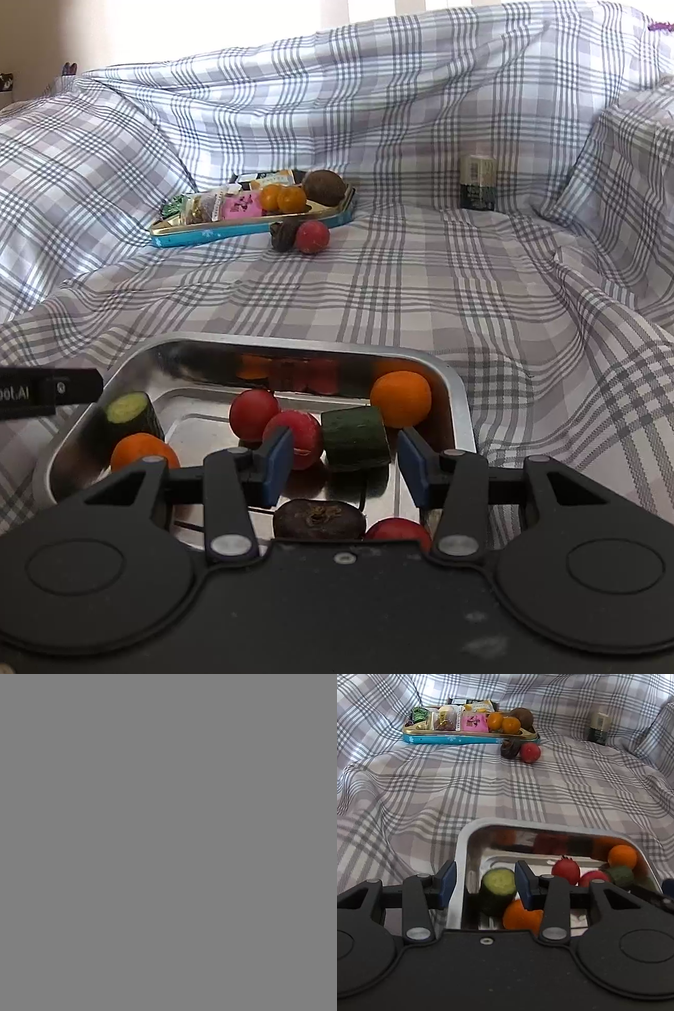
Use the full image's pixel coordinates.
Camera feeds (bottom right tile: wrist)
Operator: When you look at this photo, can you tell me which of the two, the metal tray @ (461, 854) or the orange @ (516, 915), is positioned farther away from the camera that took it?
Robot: metal tray
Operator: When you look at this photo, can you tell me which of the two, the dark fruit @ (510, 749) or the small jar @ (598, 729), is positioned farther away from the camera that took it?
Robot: small jar
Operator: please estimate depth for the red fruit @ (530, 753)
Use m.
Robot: 0.423
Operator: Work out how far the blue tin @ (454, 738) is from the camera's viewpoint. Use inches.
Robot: 18.1
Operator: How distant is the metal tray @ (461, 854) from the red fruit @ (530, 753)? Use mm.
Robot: 269
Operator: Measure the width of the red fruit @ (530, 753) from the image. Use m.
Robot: 0.041
